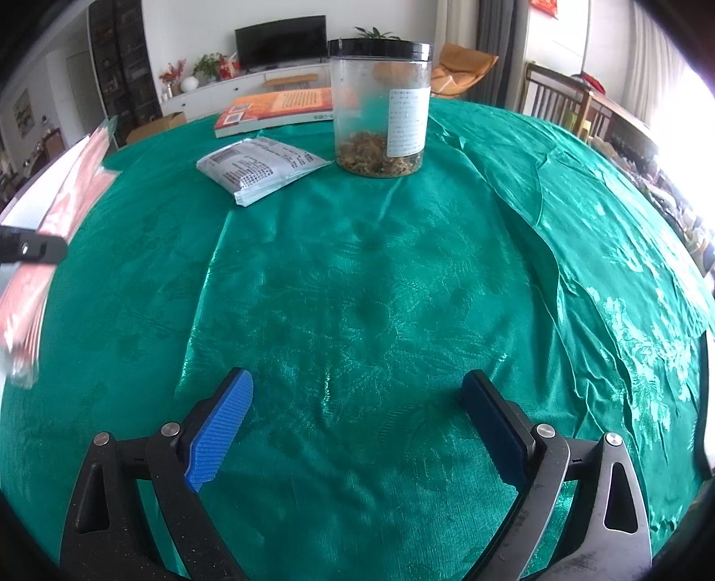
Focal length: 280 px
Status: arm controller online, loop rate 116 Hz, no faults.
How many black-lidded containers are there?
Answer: There is one black-lidded container.
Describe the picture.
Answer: An open gripper faces a green-covered table holding a clear jar, a pale packet and an orange book, with a living room behind.
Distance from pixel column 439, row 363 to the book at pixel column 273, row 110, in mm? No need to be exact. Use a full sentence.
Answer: Measured in 3D, the distance from the book at pixel column 273, row 110 to pixel column 439, row 363 is 370mm.
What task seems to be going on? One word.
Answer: Grasping
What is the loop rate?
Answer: It is 116 Hz.
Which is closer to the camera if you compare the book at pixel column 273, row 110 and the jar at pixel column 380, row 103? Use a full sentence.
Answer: Between the jar at pixel column 380, row 103 and the book at pixel column 273, row 110, the nearer to the camera turns out to be the jar.
